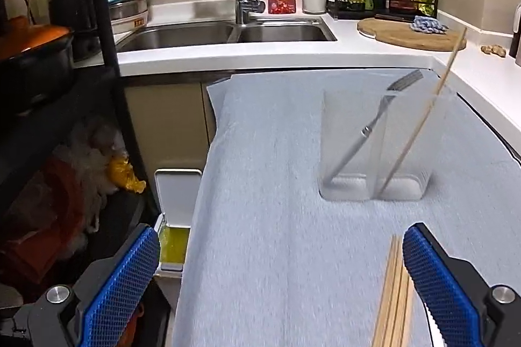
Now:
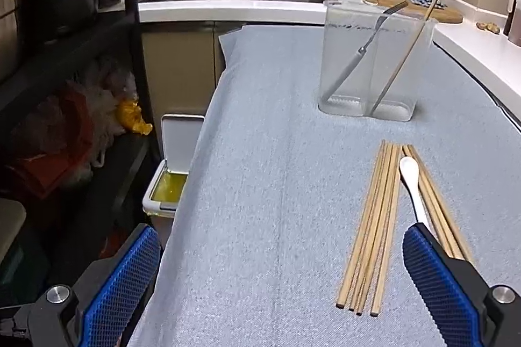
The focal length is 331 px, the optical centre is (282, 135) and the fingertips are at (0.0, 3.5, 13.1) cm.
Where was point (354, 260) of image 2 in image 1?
out of view
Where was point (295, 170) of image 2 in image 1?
[298, 289]
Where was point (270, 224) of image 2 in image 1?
out of view
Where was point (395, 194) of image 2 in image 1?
[408, 308]
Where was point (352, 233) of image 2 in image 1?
out of view
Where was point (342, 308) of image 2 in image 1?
out of view
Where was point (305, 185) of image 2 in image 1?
[308, 308]
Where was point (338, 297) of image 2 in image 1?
out of view
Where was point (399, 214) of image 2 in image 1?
[413, 333]
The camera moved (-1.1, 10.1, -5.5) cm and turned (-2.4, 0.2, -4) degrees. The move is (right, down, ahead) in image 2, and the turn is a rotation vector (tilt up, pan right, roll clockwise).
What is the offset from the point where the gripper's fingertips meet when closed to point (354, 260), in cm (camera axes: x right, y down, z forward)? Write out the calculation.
Match in image 1: out of view, so can't triangulate
Estimated depth ≈ 26.1 cm
Right of the camera ≈ 6.1 cm
Down from the camera ≈ 10.6 cm
Offset = (right, down, depth) - fingertips = (6.1, 10.6, 26.1) - (0.0, 3.5, 13.1) = (6.1, 7.1, 13.0) cm
Is that point where the fingertips would close? no
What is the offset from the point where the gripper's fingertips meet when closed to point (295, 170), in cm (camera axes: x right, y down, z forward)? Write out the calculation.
Match in image 1: (298, 289)
Lens distortion: too large to triangulate
Estimated depth ≈ 36.3 cm
Right of the camera = (x - centre x) * depth / focal length = (295 - 282) * 36.3 / 331 = 1.4 cm
Down from the camera = (y - centre y) * depth / focal length = (170 - 135) * 36.3 / 331 = 3.8 cm
Offset = (right, down, depth) - fingertips = (1.4, 3.8, 36.3) - (0.0, 3.5, 13.1) = (1.4, 0.3, 23.2) cm
Is that point where the fingertips would close? no
